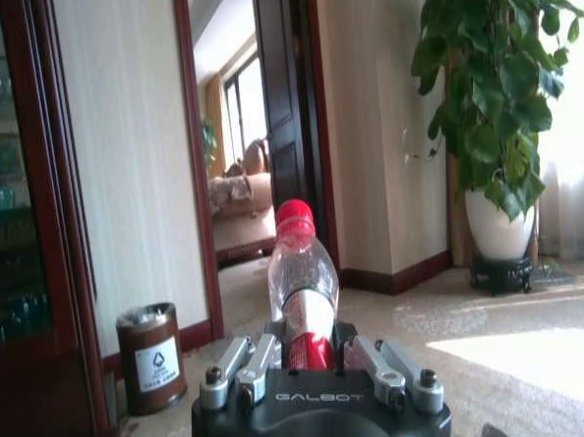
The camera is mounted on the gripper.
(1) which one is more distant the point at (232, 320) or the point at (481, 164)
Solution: point at (232, 320)
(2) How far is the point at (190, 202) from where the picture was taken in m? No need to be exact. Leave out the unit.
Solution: 1.7
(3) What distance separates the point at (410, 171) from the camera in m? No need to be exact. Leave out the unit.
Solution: 2.0
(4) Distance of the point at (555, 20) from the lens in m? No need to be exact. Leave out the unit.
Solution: 1.5
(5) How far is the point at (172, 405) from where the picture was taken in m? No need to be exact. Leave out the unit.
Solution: 1.2
